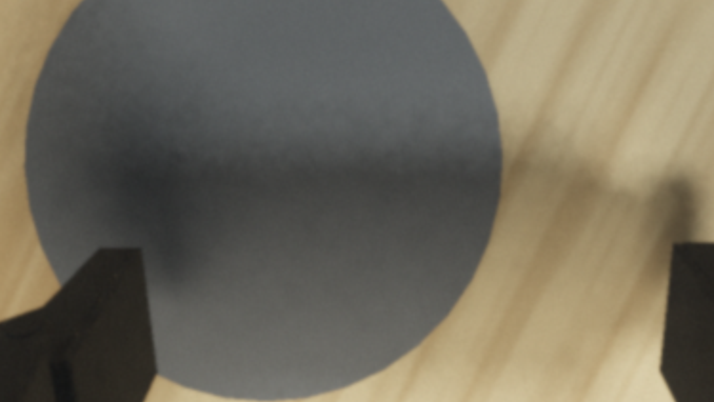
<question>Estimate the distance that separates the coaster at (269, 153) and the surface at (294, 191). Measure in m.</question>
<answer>0.008 m</answer>
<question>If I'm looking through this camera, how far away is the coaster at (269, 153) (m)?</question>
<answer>0.157 m</answer>
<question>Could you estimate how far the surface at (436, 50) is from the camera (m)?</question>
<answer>0.152 m</answer>
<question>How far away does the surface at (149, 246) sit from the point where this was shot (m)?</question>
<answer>0.160 m</answer>
